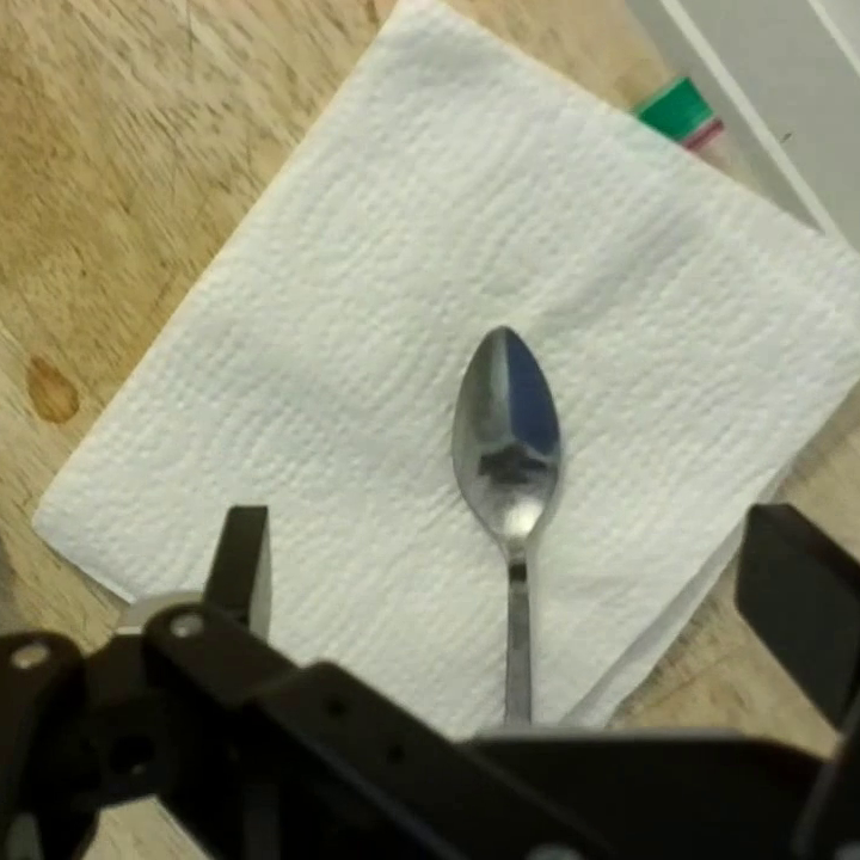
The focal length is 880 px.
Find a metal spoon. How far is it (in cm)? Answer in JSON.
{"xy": [509, 442], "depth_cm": 20.6}
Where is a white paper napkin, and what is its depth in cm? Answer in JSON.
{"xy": [339, 346], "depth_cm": 21.9}
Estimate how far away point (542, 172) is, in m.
0.210
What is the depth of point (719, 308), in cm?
20.9
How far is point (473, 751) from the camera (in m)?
0.093
